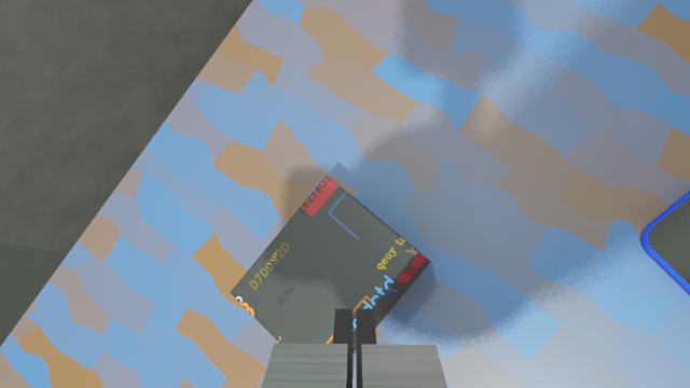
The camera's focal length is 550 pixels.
Q: What distance is the surface at (x=530, y=0) from the camera at, in cm?
A: 31.8 cm
Q: Camera distance of the box near (x=328, y=268), in cm?
A: 26.6 cm
Q: I'm wondering how far the box near (x=328, y=268) is from the surface at (x=491, y=75). (in cm)
A: 14.8 cm
